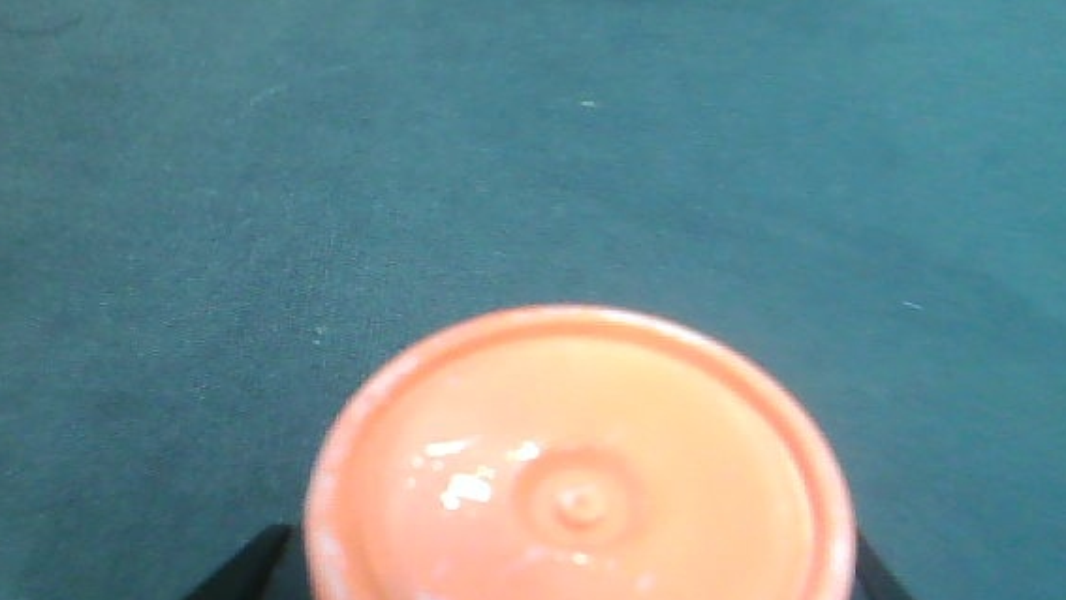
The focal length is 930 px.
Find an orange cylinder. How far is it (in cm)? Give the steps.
Pixel: (580, 523)
Edge pixels: (309, 558), (852, 558)
Span in pixels = 852 - 309 = 543 px
True span ≈ 4.5 cm
Depth = focal length * true span / span in pixels = 930 * 4.5 / 543 = 7.7 cm
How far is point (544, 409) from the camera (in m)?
0.087
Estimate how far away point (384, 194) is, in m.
0.395
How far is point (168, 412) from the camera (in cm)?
32.1
